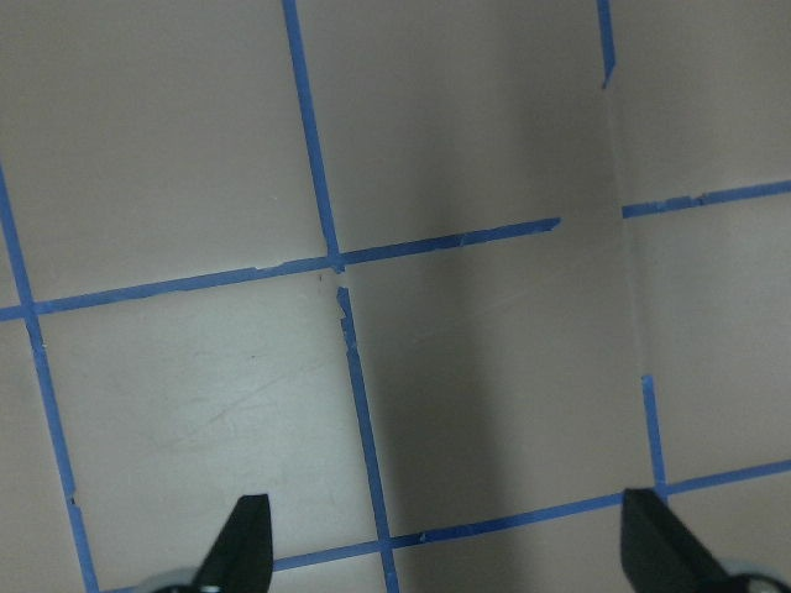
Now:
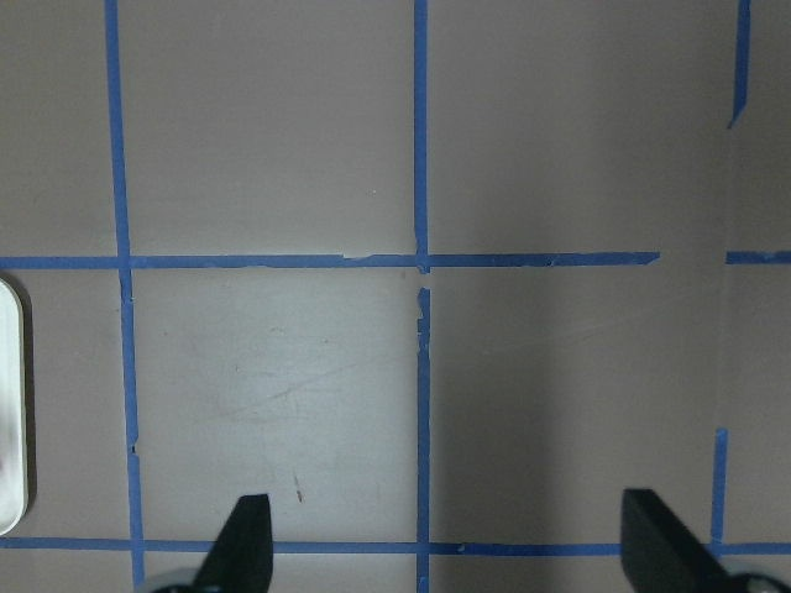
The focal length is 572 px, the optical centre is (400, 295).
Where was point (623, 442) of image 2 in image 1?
[559, 404]
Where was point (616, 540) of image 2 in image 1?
[569, 500]
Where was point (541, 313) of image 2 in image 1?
[460, 293]
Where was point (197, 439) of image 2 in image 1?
[137, 478]
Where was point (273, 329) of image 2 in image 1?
[197, 353]
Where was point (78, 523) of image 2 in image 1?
[27, 588]
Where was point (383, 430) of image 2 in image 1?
[326, 435]
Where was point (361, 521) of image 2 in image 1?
[319, 530]
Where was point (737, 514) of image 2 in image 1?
[676, 453]
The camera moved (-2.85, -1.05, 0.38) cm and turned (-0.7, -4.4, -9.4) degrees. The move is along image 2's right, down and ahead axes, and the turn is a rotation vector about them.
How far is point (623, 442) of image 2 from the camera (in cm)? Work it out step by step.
In image 1: (559, 404)
Lens distortion: small
With the camera's turn undone = (559, 404) rotated by (0.7, 4.4, 9.4) degrees = (587, 428)
Disparity in x = 587 - 623 = -36 px
Pixels from centre = 587 - 400 = 187 px
Depth = (focal length × move right - pixels from centre × move ahead) / disparity = (572 × (-2.85) - 187 × 0.38) / (-36) = (-1630.2 - 71.06) / (-36) = -1701.26 / (-36) = 47.3 cm
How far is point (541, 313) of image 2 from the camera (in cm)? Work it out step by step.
In image 1: (460, 293)
Lens distortion: small
With the camera's turn undone = (460, 293) rotated by (0.7, 4.4, 9.4) degrees = (505, 300)
Disparity in x = 505 - 541 = -36 px
Pixels from centre = 505 - 400 = 105 px
Depth = (focal length × move right - pixels from centre × move ahead) / disparity = (572 × (-2.85) - 105 × 0.38) / (-36) = (-1630.2 - 39.9) / (-36) = -1670.1 / (-36) = 46.4 cm
